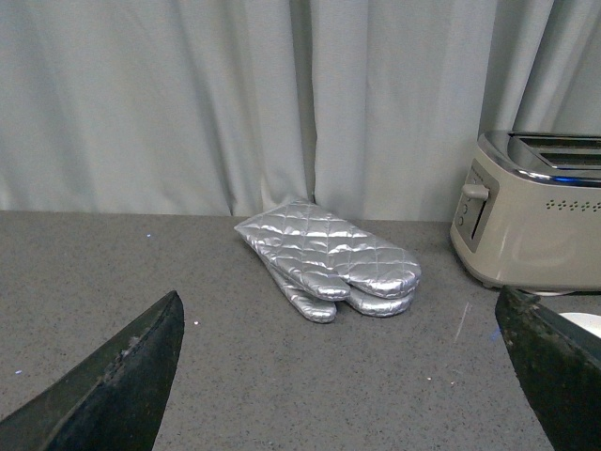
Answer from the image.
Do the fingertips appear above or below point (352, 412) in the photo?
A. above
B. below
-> A
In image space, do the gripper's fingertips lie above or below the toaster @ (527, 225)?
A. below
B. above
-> A
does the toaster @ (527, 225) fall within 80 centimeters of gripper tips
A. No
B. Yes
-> B
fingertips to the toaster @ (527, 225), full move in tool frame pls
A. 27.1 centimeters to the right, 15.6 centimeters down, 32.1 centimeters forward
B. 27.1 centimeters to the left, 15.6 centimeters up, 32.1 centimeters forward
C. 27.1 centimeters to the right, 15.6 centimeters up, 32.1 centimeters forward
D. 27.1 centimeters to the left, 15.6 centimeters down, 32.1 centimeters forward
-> A
